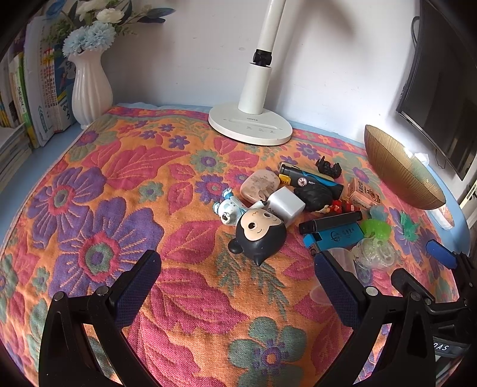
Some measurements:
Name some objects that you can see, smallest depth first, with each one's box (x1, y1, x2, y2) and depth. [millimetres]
- black cartoon head toy: [228, 209, 286, 266], 126 mm
- clear plastic cup: [310, 248, 357, 305], 136 mm
- blue and white figurine: [213, 188, 265, 226], 150 mm
- green plastic toy: [360, 219, 391, 241], 155 mm
- white cube: [265, 187, 305, 227], 161 mm
- blue small box: [303, 222, 364, 251], 163 mm
- orange small box: [348, 178, 381, 209], 211 mm
- white desk lamp: [209, 0, 292, 146], 300 mm

